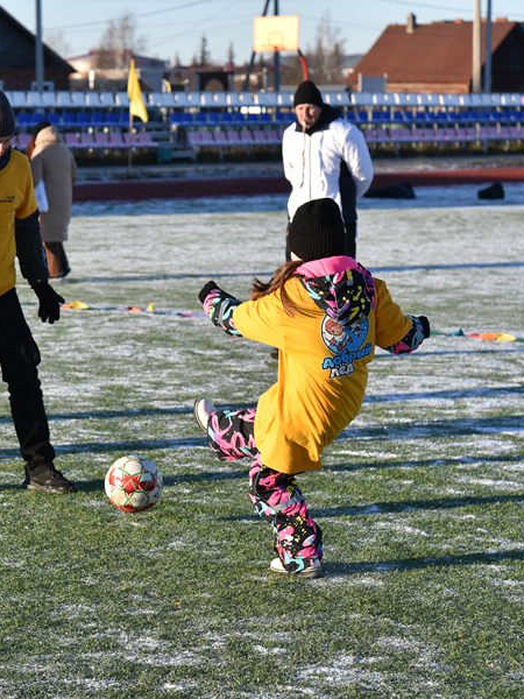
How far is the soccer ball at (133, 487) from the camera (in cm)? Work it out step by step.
Edge pixels: (104, 483), (163, 483)
True span ≈ 28.0 cm
Span in pixels = 163 - 104 = 59 px
Focal length ≈ 1190 px
Distance from the camera = focal length · true span / span in pixels = 1190 · 28.0 / 59 = 564.7 cm
